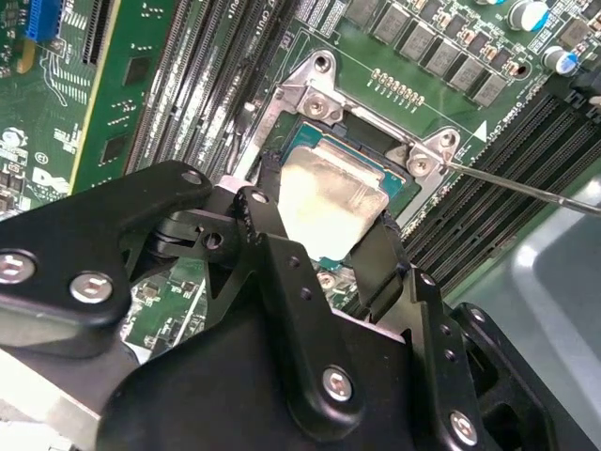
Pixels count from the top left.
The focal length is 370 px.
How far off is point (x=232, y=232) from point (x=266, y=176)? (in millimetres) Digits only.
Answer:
32
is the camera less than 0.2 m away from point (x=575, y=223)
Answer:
yes
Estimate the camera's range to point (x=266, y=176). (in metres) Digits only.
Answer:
0.130
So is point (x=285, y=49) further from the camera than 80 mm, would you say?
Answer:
yes
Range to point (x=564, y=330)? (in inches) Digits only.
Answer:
5.5
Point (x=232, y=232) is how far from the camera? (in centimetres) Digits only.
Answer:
10.5
